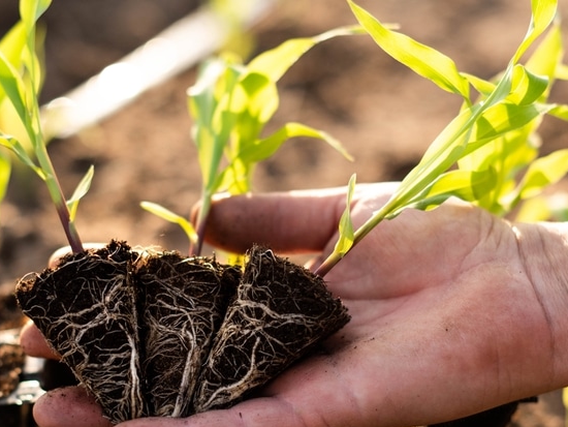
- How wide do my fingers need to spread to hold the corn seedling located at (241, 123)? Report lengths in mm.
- 64 millimetres
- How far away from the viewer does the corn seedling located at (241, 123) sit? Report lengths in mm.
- 398 millimetres
